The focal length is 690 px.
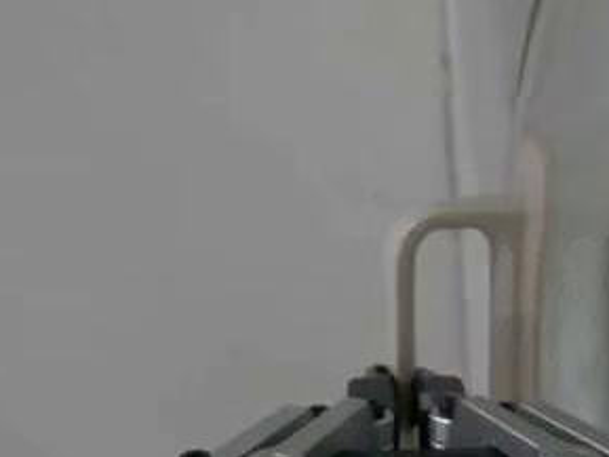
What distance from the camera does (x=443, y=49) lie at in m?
0.56

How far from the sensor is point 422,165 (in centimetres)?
57.8

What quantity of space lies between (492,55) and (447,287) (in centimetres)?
24.2

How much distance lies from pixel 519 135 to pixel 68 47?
40.4 centimetres

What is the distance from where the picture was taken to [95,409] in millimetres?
618

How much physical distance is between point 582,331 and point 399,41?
36.4 centimetres

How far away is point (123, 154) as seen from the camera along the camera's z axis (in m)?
0.60

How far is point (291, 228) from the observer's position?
592 millimetres

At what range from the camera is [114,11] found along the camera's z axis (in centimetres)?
58.5

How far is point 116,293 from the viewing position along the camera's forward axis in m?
0.61

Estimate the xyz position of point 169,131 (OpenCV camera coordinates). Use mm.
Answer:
(-111, -81, 591)

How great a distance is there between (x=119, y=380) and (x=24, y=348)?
0.280 ft

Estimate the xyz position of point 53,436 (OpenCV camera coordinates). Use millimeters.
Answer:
(-216, 181, 623)

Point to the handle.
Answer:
(447, 226)

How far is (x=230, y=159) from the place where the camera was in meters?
0.59
